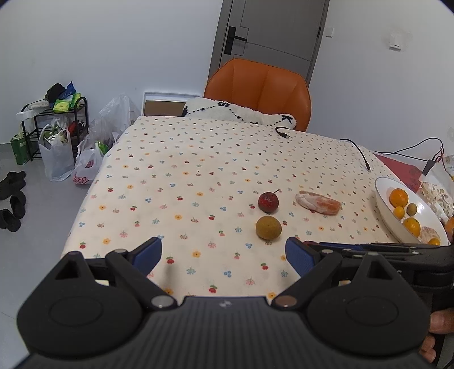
Input: Before I do anything, I need to know how wide the dull yellow-brown round fruit seen at (268,228) is. In inches, please. Tell me briefly.
Output: The dull yellow-brown round fruit seen at (268,228): about 1.1 inches.
Input: Find the distance between the dull yellow-brown round fruit seen at (268,228) and the camera. In inches, please. Tell me briefly.
Output: The depth is 8.2 inches.
